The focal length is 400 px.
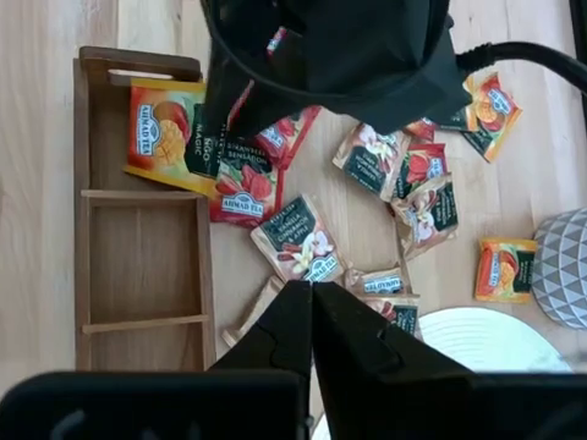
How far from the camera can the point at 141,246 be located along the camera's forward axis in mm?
268

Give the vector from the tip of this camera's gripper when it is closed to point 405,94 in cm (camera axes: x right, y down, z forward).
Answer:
(3.8, -6.7, 4.4)

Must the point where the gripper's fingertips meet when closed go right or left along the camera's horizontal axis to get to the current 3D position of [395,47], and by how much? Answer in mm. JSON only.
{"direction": "right", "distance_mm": 30}

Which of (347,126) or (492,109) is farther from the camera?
(492,109)

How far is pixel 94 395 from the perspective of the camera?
0.03m

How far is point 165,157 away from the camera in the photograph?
0.25 metres

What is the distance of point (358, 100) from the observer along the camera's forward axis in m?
0.16

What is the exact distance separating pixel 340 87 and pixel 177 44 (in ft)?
0.64

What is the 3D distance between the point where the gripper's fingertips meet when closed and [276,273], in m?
0.20

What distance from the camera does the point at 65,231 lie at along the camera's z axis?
25.4 cm

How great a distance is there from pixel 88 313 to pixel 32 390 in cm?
20.6

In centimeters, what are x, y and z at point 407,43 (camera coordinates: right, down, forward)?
(3.8, -6.0, 13.5)

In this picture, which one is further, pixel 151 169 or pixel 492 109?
pixel 492 109

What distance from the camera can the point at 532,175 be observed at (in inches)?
17.87

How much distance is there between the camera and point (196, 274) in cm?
26.0

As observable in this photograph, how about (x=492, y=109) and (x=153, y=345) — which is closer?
(x=153, y=345)

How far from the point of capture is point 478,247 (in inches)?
16.06

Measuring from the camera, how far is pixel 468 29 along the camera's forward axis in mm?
439

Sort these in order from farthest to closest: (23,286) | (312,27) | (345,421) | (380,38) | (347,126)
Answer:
(347,126) > (23,286) > (312,27) > (380,38) > (345,421)

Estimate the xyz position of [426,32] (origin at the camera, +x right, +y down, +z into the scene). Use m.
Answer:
(0.047, -0.067, 0.143)

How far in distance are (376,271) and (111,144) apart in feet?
0.76

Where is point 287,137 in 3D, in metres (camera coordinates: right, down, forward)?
(-0.005, -0.067, 0.322)

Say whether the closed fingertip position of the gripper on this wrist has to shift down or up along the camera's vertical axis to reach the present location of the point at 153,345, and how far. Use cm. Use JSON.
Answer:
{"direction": "down", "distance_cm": 6.8}

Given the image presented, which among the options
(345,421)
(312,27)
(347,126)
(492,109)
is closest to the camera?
(345,421)

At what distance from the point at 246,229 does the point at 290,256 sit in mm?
40

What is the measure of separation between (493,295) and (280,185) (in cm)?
24.9

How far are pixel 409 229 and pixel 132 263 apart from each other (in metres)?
0.23
